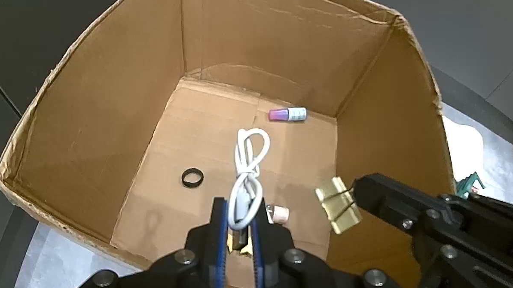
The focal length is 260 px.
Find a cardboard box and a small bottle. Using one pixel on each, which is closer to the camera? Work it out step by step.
Cardboard box: at (212, 43), depth ≈ 31.5 cm
Small bottle: at (295, 113), depth ≈ 36.2 cm
Depths: 31.5 < 36.2
Closer to the camera: cardboard box
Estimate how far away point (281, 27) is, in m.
0.270
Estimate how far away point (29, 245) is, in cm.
27.9
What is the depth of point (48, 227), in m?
0.298
